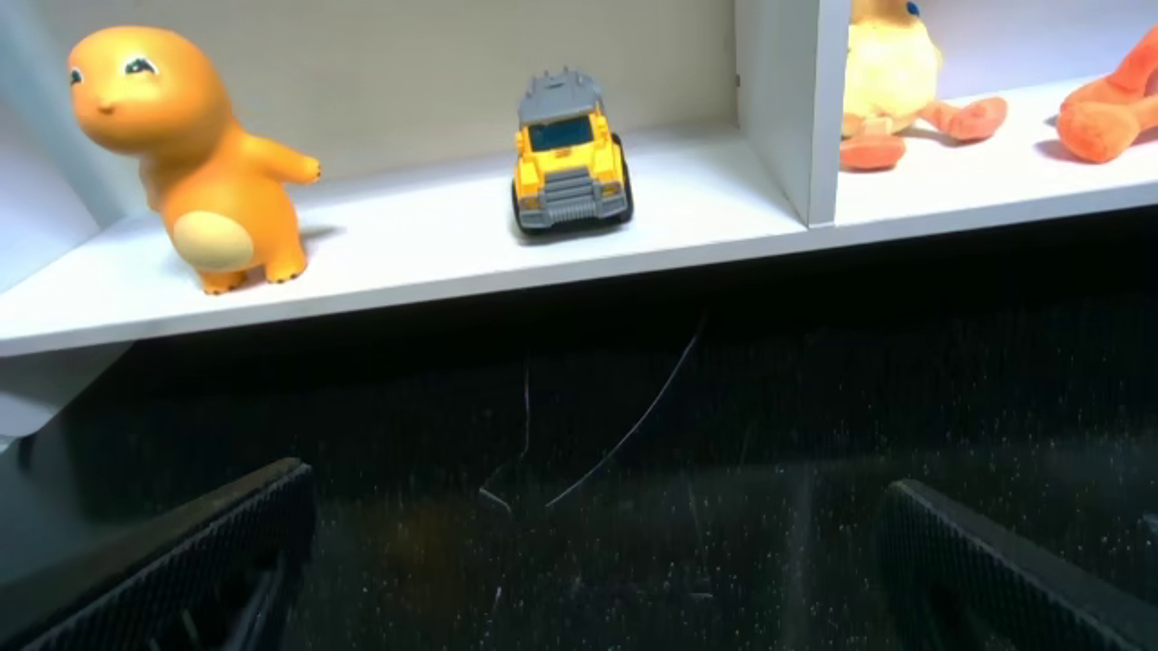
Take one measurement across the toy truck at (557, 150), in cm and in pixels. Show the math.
Real size ~ 5.5 cm
Opposite edges: (518, 155), (620, 143)
Apparent size = sqrt((620 - 518)**2 + (155 - 143)**2) = 103 px
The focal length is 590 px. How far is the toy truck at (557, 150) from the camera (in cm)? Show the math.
Distance from the camera = focal length * real size / apparent size = 590 * 5.5 / 103 = 31.5 cm
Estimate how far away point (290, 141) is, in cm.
46.5
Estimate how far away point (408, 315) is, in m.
0.463
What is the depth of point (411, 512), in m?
0.300
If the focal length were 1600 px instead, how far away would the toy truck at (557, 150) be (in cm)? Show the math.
Distance from the camera = focal length * real size / apparent size = 1600 * 5.5 / 103 = 85.4 cm
